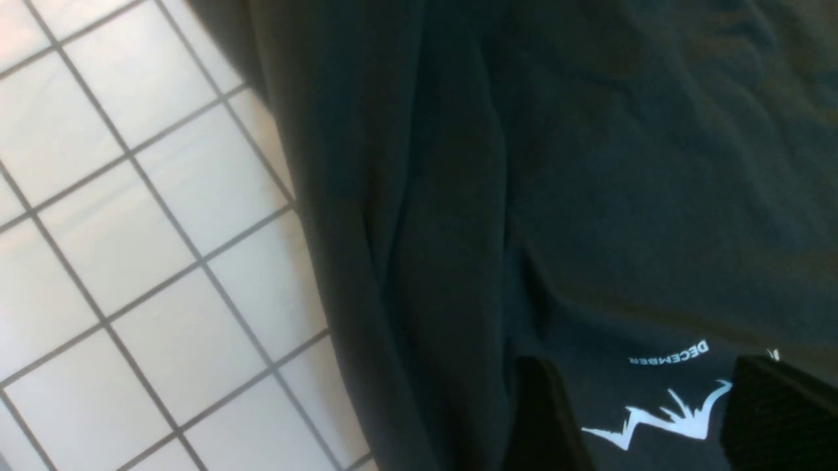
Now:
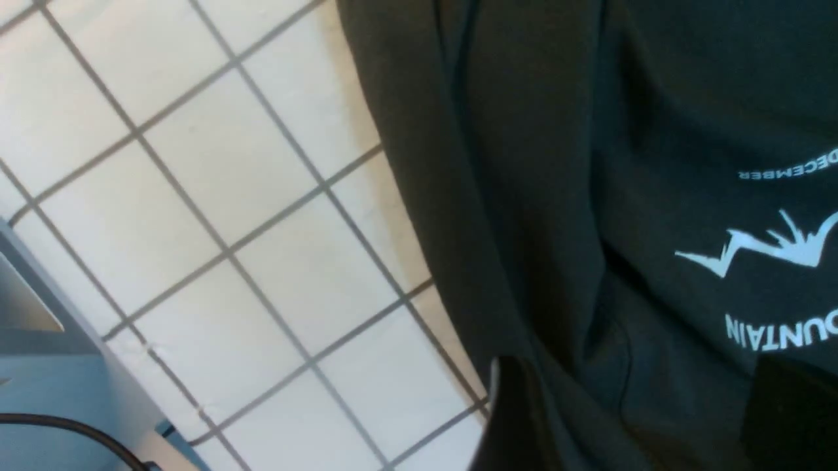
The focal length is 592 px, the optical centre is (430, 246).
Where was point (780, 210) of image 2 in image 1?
[669, 390]
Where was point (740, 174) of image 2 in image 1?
[630, 359]
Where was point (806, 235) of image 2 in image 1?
[693, 411]
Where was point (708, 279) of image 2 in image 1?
[612, 452]
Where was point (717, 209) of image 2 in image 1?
[614, 389]
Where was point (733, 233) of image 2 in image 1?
[631, 410]
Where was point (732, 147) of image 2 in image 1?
[621, 336]
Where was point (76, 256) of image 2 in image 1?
[33, 435]
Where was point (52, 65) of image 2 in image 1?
[36, 263]
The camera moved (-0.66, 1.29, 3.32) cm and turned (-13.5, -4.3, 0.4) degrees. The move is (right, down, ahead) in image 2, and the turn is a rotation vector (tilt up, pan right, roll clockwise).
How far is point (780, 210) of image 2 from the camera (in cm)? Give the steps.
Match in image 1: (669, 390)
Lens distortion: small
Corrected for the turn = (669, 390) rotated by (13.5, 4.3, -0.4) degrees = (715, 248)
Shift in x = 715 - 780 = -65 px
Pixels from centre = 715 - 430 = 285 px
Depth = (focal length × move right - pixels from centre × move ahead) / shift = (592 × (-0.66) - 285 × 3.32) / (-65) = (-390.72 - 946.2) / (-65) = -1336.92 / (-65) = 20.6 cm
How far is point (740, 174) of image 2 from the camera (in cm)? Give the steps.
Match in image 1: (630, 359)
Lens distortion: small
Corrected for the turn = (630, 359) rotated by (13.5, 4.3, -0.4) degrees = (678, 218)
Shift in x = 678 - 740 = -62 px
Pixels from centre = 678 - 430 = 248 px
Depth = (focal length × move right - pixels from centre × move ahead) / shift = (592 × (-0.66) - 248 × 3.32) / (-62) = (-390.72 - 823.36) / (-62) = -1214.08 / (-62) = 19.6 cm
